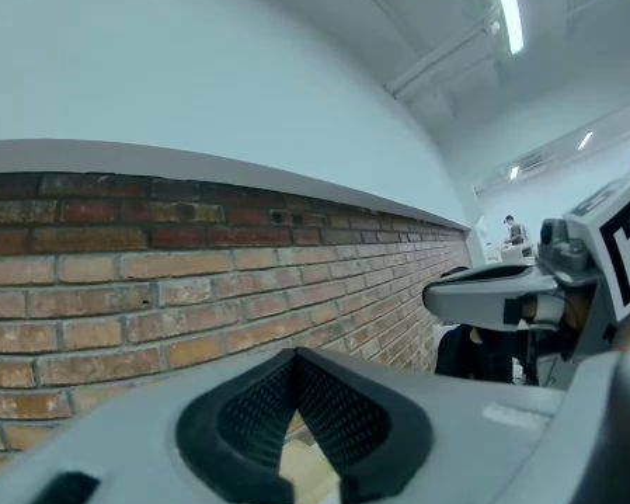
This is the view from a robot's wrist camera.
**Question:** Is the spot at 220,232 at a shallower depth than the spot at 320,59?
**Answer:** Yes.

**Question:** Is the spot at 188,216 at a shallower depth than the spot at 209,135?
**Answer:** No.

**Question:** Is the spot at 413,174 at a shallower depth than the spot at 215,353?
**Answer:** No.

